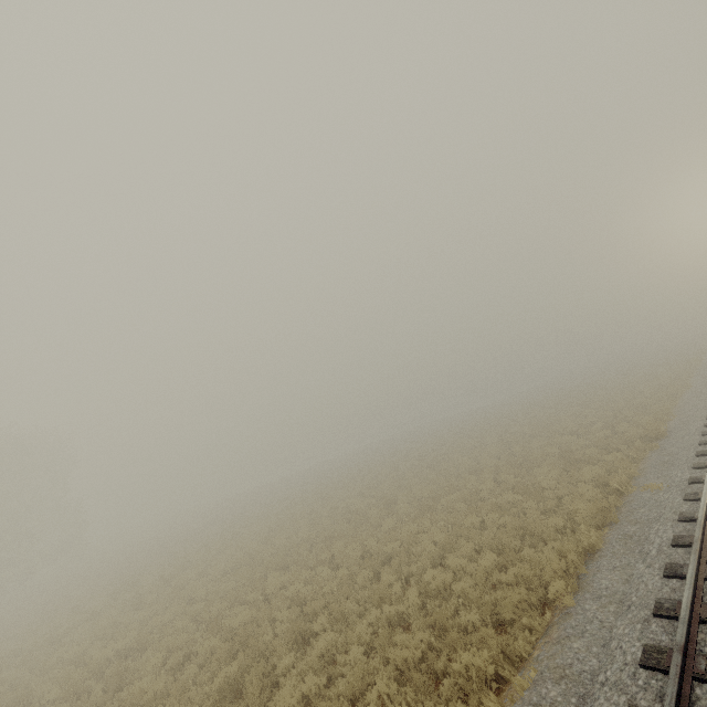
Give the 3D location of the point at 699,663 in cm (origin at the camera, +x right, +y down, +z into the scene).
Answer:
(434, 388, 443)

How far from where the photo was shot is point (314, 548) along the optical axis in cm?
1650

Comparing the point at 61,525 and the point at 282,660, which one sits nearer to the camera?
the point at 282,660

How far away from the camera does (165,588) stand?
18.1 m

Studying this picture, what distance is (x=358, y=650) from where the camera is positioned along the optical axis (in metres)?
7.62

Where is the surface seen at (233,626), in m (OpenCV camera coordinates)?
(-3.66, 8.34, 10.79)

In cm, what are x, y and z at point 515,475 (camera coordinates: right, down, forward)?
(748, 564, 1634)

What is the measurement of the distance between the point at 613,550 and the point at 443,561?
4.54m

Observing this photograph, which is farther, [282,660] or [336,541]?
[336,541]

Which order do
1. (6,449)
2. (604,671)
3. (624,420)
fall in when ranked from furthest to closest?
(6,449)
(624,420)
(604,671)

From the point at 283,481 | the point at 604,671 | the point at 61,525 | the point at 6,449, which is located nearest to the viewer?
the point at 604,671

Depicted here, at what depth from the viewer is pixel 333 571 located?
12312 millimetres

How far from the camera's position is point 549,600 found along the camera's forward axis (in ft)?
24.6

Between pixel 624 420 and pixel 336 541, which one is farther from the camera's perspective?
pixel 624 420

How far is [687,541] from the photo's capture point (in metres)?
6.78

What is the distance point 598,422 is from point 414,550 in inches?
531

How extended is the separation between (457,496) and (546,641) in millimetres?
9465

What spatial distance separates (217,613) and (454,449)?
63.3 ft
